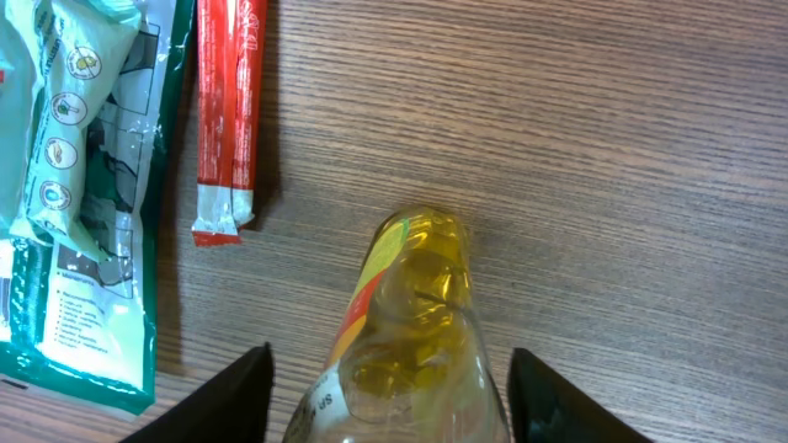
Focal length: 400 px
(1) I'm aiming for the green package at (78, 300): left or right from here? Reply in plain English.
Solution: Hmm, left.
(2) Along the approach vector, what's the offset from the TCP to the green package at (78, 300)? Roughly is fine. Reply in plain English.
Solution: Estimated 11 cm.
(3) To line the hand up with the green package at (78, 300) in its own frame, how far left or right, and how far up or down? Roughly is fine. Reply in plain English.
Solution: The gripper should go 17 cm to the left and 6 cm down.
